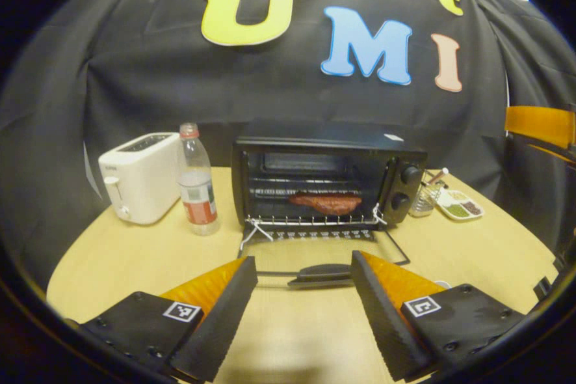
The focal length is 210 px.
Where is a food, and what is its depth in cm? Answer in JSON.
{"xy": [337, 202], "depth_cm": 38.4}
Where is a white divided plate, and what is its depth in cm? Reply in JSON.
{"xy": [453, 198], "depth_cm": 51.4}
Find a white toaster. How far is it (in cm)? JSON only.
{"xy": [138, 166], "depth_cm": 33.9}
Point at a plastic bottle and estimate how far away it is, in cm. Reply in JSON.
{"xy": [193, 159], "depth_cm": 32.9}
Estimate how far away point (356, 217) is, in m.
0.408
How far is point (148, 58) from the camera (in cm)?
50.3
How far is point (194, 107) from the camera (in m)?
0.618
